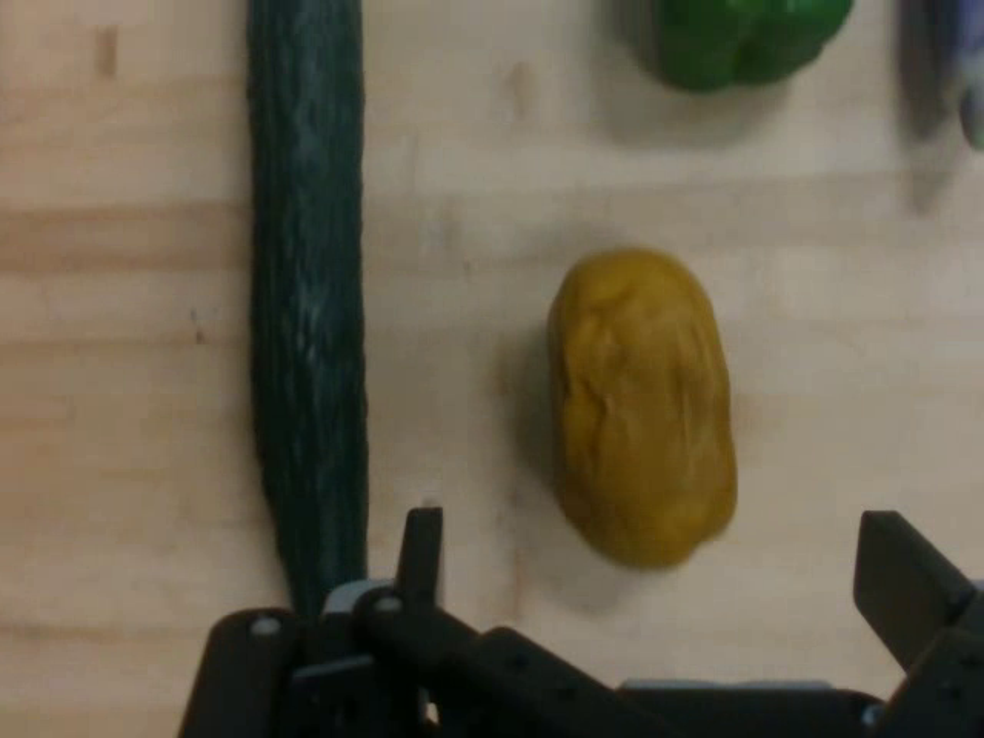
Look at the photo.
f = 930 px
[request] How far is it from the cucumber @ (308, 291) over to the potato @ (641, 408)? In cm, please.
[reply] Around 10.6 cm.
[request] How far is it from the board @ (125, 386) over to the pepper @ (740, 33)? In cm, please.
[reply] Around 22.9 cm.
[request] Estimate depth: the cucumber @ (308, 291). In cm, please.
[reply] Around 28.1 cm.
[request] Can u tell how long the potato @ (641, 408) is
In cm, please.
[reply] Around 9.5 cm.
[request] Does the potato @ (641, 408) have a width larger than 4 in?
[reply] No.
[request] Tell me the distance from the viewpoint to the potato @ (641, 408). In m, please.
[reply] Around 0.255 m.
